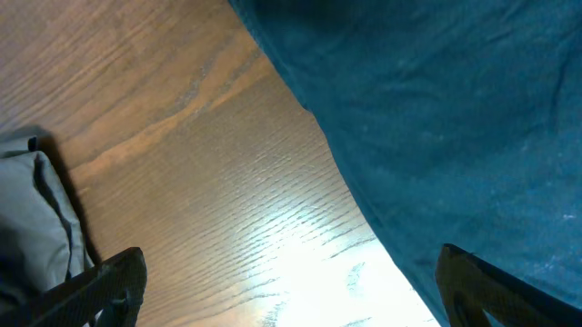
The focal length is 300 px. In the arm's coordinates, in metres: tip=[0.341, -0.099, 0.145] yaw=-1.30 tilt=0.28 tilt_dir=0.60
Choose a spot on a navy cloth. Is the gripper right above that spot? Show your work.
Navy cloth: at (435, 82)
Going straight down, the gripper lands at: (306, 174)
Gap right in the picture: about 0.096 m
Gap up in the picture: about 0.074 m
Picture right, in the arm's axes = (cos(yaw), sin(yaw)) = (cos(-1.30), sin(-1.30)) = (0.267, -0.964)
Picture up, in the arm's axes = (-sin(yaw), cos(yaw)) = (0.964, 0.267)
Move = gap right * picture right + gap up * picture up = 0.096 * (0.267, -0.964) + 0.074 * (0.964, 0.267) = (0.097, -0.073) m
Target = tip + move = (0.341, -0.099) + (0.097, -0.073) = (0.438, -0.172) m
Length of the move = sqrt(0.097^2 + (-0.073)^2) = 0.121 m
Lined up (within 0.02 m)? 0.121 >= 0.02, so no
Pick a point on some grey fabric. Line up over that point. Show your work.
Grey fabric: at (45, 258)
Going straight down, the gripper lands at: (306, 174)
Gap right in the picture: about -0.261 m
Gap up in the picture: about -0.094 m
Picture right, in the arm's axes = (cos(yaw), sin(yaw)) = (cos(-1.30), sin(-1.30)) = (0.267, -0.964)
Picture up, in the arm's axes = (-sin(yaw), cos(yaw)) = (0.964, 0.267)
Move = gap right * picture right + gap up * picture up = -0.261 * (0.267, -0.964) + (-0.094) * (0.964, 0.267) = (-0.160, 0.227) m
Target = tip + move = (0.341, -0.099) + (-0.160, 0.227) = (0.181, 0.128) m
Length of the move = sqrt((-0.160)^2 + 0.227^2) = 0.278 m
Already lined up (within 0.02 m)? 0.278 >= 0.02, so no
